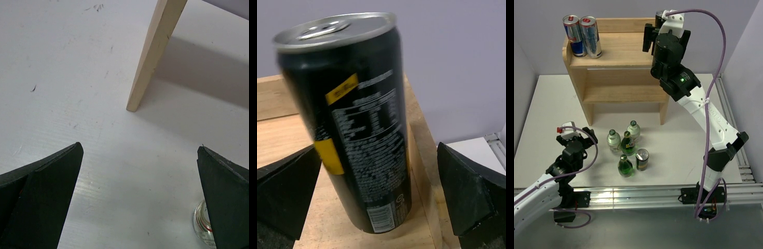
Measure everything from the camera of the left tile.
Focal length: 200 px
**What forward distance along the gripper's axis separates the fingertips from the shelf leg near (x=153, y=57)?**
108 mm

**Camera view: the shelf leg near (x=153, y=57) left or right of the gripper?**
Right

